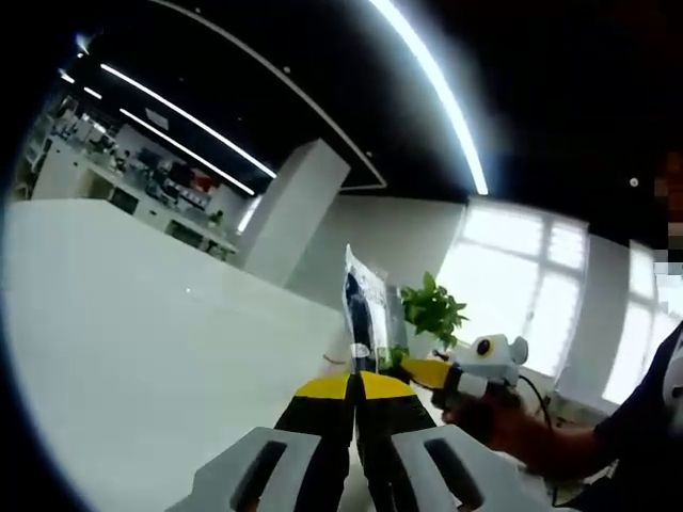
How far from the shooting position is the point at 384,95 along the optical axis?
1.807 meters

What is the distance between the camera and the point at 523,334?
1.741 meters

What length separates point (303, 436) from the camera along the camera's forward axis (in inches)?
2.04

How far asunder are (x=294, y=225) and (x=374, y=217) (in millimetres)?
1348

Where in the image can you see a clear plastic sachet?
[364, 309]

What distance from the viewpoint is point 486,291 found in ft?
7.115

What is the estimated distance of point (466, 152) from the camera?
1.775 meters

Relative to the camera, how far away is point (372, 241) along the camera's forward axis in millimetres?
3356

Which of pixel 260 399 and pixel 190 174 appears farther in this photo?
pixel 190 174

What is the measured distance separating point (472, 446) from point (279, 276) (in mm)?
2963

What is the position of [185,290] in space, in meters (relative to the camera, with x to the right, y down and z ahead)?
(-0.304, 0.039, 0.329)

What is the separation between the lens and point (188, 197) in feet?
12.555

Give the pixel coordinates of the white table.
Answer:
(128, 331)

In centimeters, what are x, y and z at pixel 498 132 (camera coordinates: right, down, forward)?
(147.2, -136.9, 160.8)

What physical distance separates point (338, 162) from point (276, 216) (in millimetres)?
1190

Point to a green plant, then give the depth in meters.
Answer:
[434, 308], 0.940 meters

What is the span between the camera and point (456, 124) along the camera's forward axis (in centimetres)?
152.2

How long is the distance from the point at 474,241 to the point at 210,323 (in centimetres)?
278.3

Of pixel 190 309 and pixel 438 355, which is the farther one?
pixel 438 355

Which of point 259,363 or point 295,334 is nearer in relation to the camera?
point 259,363
